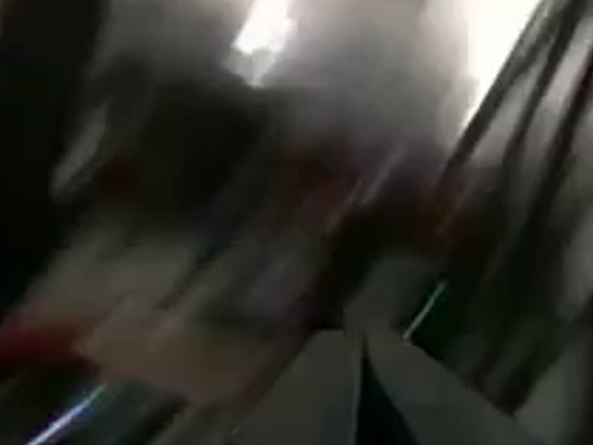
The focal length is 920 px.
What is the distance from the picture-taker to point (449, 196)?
3.372 meters

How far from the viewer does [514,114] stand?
3.286 metres

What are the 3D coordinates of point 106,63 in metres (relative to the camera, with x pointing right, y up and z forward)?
(-0.766, 0.639, 3.686)

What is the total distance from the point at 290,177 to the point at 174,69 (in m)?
0.638

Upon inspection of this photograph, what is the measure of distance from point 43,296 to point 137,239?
16.77 inches

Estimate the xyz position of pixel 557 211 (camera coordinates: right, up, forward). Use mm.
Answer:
(914, 39, 3237)

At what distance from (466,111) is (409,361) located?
3.532 metres

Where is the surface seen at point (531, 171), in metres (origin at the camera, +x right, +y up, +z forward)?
(0.829, 0.180, 3.253)

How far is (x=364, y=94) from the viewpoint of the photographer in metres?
3.560

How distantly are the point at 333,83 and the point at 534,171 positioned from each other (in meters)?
0.849

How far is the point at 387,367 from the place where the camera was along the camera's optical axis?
0.309 feet

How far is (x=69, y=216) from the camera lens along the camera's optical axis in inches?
146.33

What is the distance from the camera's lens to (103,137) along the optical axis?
3.704m

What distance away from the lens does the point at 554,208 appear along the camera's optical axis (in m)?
3.237

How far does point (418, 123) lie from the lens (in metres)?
3.556

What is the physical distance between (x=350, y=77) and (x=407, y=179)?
17.83 inches

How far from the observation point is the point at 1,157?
3.647 metres

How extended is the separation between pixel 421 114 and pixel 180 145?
0.962 m
